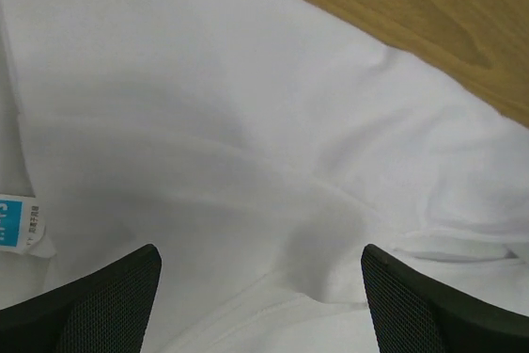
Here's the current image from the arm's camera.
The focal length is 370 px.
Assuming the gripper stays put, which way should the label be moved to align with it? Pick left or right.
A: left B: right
B
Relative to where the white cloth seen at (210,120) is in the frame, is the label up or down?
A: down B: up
A
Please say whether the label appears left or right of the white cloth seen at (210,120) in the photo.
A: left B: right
A
